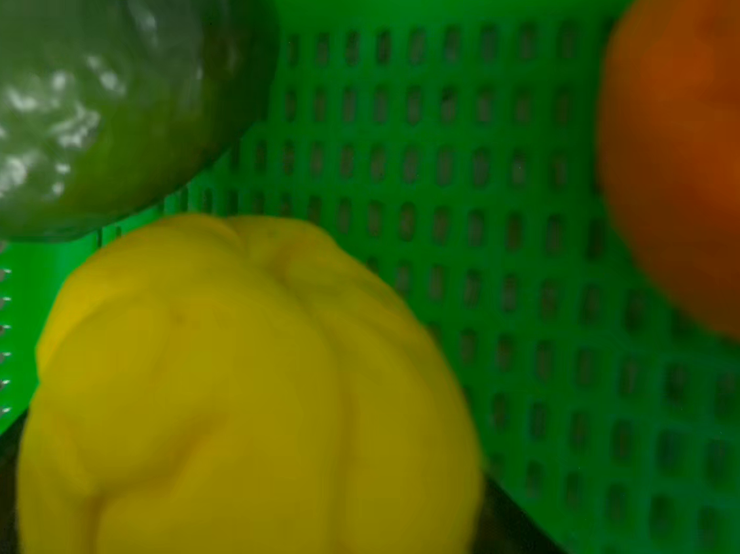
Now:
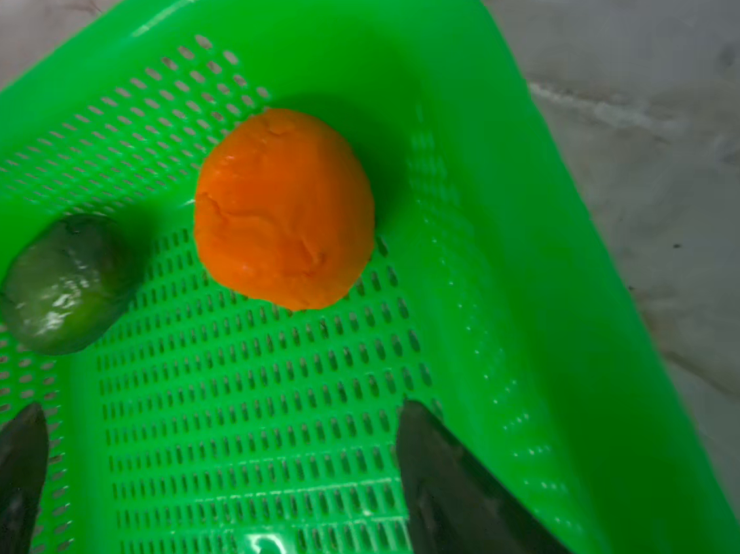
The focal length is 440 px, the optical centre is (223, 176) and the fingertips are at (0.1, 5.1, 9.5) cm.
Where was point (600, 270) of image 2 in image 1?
out of view
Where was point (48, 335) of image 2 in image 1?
[12, 204]
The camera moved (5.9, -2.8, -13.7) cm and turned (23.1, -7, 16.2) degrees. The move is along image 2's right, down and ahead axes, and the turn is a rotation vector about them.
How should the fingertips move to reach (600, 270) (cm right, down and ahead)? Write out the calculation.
Same point in image 1: out of view, so can't triangulate
Depth by eye ~ 7.7 cm
Right of the camera = (x - centre x) * depth / focal length = (600 - 223) * 7.7 / 440 = 6.6 cm
Down from the camera = (y - centre y) * depth / focal length = (270 - 176) * 7.7 / 440 = 1.6 cm
From the fingertips = (right, down, depth) - fingertips = (6.6, 1.6, 7.7) - (0.1, 5.1, 9.5) = (6.5, -3.5, -1.8) cm
Between the fingers? no
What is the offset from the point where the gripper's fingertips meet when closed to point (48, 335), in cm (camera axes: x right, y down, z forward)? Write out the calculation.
Same point in image 1: (12, 204)
Lens distortion: small, but non-square pixels can throw off triangulation
Depth by eye ~ 20.3 cm
Right of the camera ~ -8.1 cm
Down from the camera ~ 6.9 cm
From the fingertips = (right, down, depth) - fingertips = (-8.1, 6.9, 20.3) - (0.1, 5.1, 9.5) = (-8.2, 1.8, 10.8) cm
Between the fingers? no
